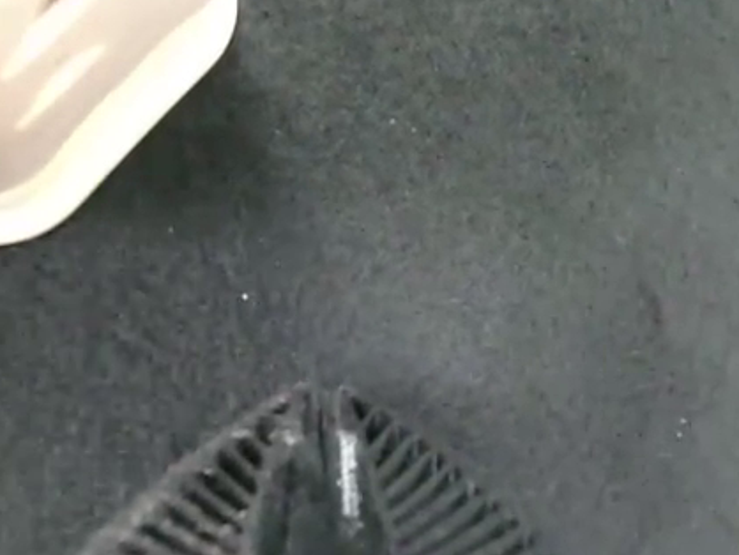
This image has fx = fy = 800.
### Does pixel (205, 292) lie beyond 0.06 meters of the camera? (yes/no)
Yes.

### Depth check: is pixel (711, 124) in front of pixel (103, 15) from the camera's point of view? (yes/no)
No.

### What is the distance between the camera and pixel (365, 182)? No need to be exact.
0.16 meters.

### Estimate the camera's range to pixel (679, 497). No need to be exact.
0.17 meters.

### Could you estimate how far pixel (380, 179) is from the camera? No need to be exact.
0.16 meters.

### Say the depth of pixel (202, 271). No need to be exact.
0.14 meters.

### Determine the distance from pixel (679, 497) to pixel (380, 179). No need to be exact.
0.09 meters.

